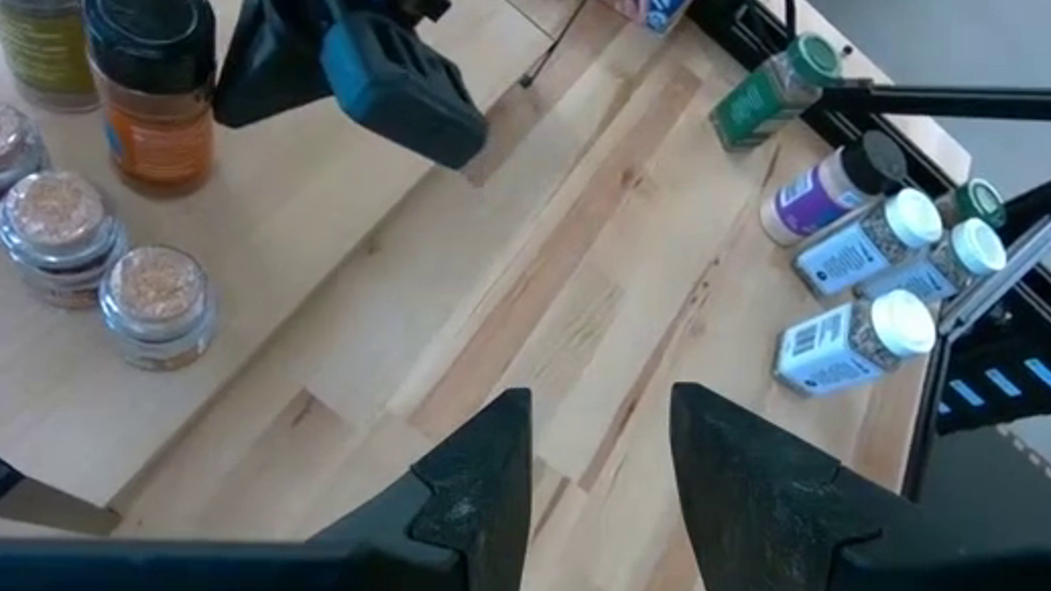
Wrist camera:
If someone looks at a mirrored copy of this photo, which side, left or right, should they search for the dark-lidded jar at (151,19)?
right
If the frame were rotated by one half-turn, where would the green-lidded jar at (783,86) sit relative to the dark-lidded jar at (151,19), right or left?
left
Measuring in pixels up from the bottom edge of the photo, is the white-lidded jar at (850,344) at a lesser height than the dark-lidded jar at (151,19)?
yes
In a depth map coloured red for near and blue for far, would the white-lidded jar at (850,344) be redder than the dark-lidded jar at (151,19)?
no
